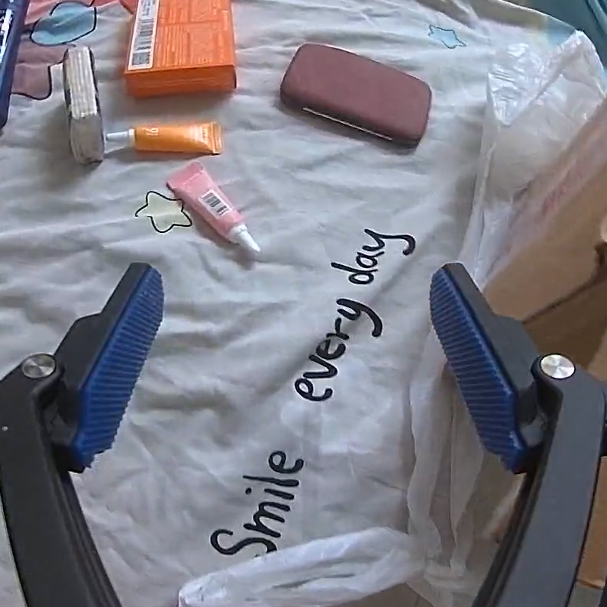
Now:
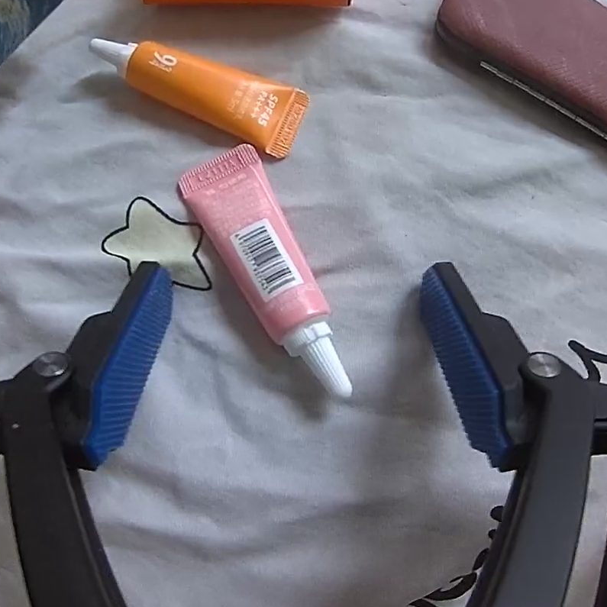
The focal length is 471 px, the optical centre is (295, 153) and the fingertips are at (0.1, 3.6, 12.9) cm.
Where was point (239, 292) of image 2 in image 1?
[204, 222]
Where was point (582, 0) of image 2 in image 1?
[364, 61]
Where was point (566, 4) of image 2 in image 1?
[354, 66]
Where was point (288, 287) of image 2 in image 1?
[227, 212]
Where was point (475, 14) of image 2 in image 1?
[299, 83]
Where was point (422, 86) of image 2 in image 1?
[276, 123]
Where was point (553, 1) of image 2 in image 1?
[346, 66]
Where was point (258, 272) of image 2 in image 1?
[213, 209]
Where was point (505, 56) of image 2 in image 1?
[315, 102]
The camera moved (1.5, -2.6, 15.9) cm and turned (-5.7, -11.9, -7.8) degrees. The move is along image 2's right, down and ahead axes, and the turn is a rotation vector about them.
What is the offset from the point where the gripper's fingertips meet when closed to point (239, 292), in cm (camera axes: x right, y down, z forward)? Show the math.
In image 1: (204, 222)
Lens distortion: small
With the camera's turn undone = (204, 222) rotated by (5.7, 11.9, 7.8) degrees = (298, 168)
Shift in y = 168 − 292 = -124 px
Pixels from centre = 168 − 153 = 15 px
Depth = (focal length × move down − pixels from centre × move ahead) / shift = (471 × (-2.6) − 15 × 15.9) / (-124) = (-1224.6 − 238.5) / (-124) = -1463.1 / (-124) = 11.8 cm
Right of the camera ≈ -1.5 cm
Down from the camera ≈ 3.6 cm
From the fingertips = (right, down, depth) − fingertips = (-1.5, 3.6, 11.8) − (0.1, 3.6, 12.9) = (-1.6, 0.0, -1.1) cm
Would closing now pinch that exact spot? yes
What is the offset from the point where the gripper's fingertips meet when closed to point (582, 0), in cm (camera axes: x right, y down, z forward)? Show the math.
In image 1: (364, 61)
Lens distortion: too large to triangulate
Depth by eye ≈ 15.5 cm
Right of the camera ≈ 11.5 cm
Down from the camera ≈ -6.1 cm
From the fingertips = (right, down, depth) − fingertips = (11.5, -6.1, 15.5) − (0.1, 3.6, 12.9) = (11.4, -9.7, 2.6) cm
Would closing now pinch that exact spot? no
